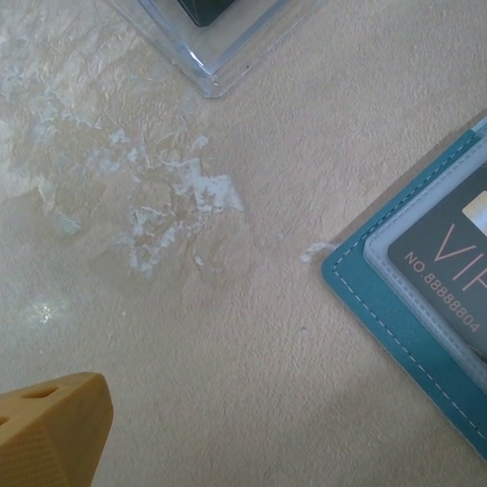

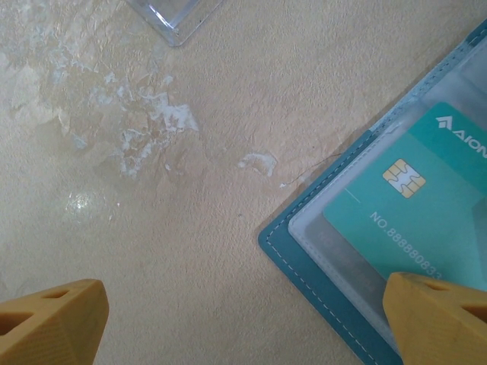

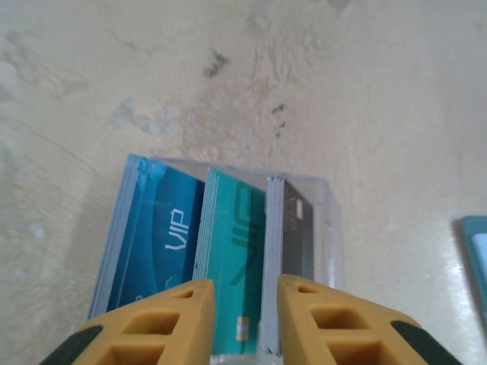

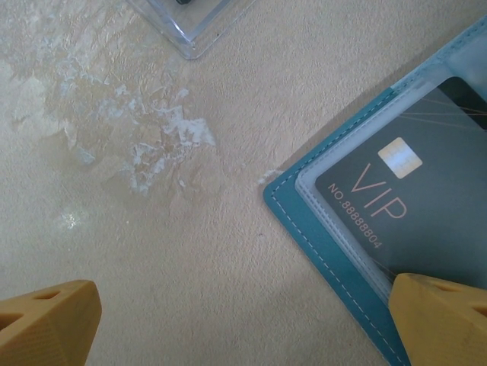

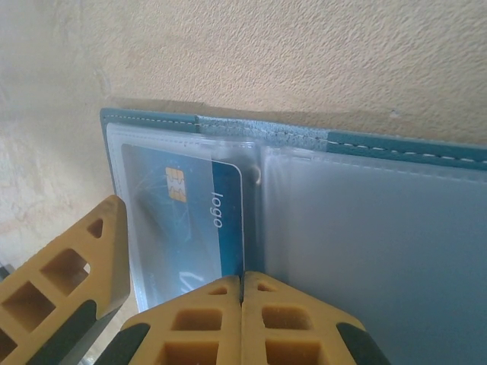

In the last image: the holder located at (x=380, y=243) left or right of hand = right
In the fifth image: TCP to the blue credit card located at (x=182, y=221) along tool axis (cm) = 2.2
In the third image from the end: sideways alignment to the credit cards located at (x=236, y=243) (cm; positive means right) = -0.3
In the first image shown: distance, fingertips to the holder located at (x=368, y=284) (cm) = 3.3
